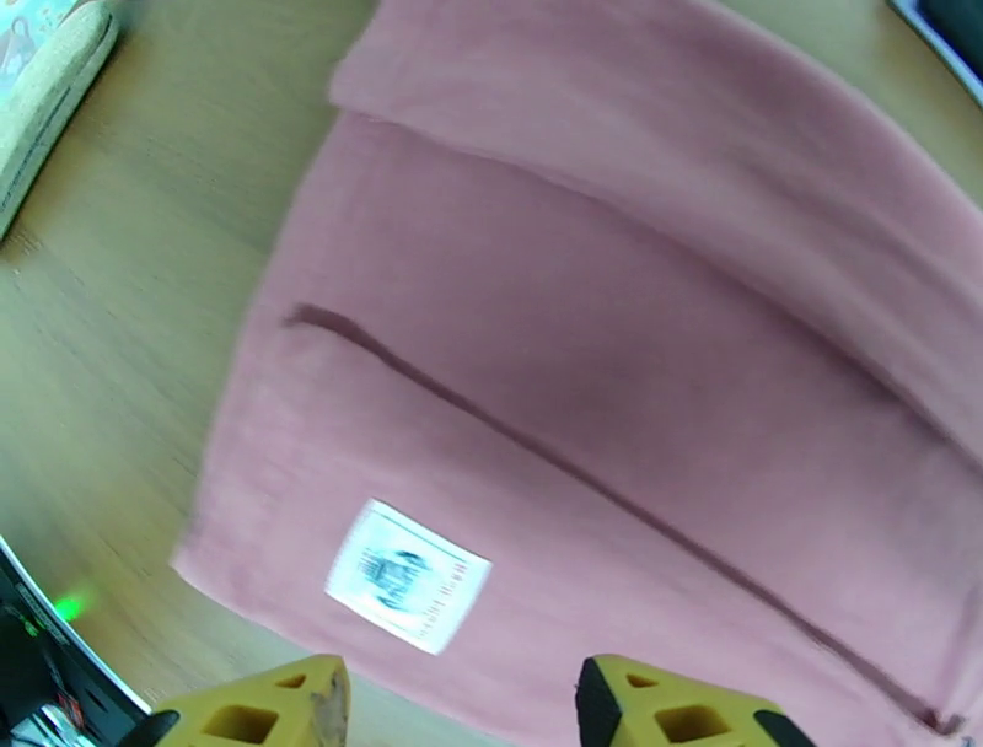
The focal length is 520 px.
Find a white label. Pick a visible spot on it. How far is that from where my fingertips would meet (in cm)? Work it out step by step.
Where the fingertips would meet: at (486, 666), depth ~ 9.0 cm
White label: at (406, 575), depth ~ 16.6 cm
Ahead = object depth - fingertip depth = 16.6 - 9.0 = 7.6 cm
Right of the fingertips ~ -2.5 cm
Down from the fingertips ~ 0.6 cm
Distance = sqrt(ahead**2 + right**2 + down**2) = sqrt(7.6**2 + (-2.5)**2 + 0.6**2) = 8.0 cm
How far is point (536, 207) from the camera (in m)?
0.152
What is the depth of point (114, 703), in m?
0.181
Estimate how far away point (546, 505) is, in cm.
15.9
